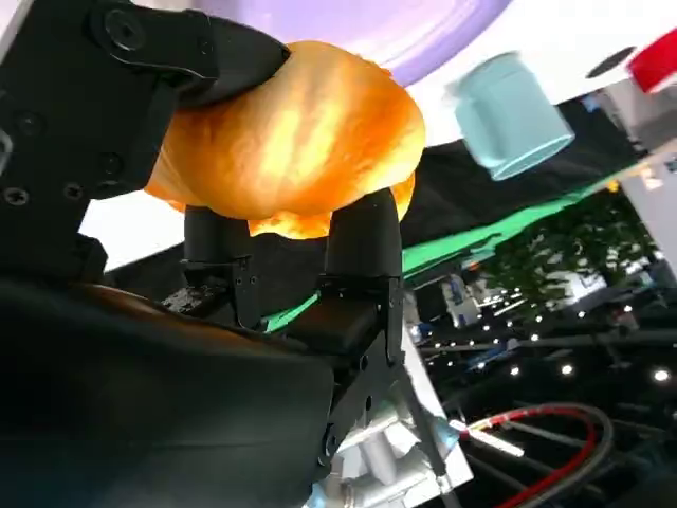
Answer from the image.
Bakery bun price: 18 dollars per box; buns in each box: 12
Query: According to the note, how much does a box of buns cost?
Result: 18 dollars
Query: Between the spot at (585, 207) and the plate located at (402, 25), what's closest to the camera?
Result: plate located at (402, 25)
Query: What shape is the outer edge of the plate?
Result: The plate's outer edge is curved, like part of a circle.
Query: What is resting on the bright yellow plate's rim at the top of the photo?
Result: The plate is purple, not yellow
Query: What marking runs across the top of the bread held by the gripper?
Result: Pale yellow stripes
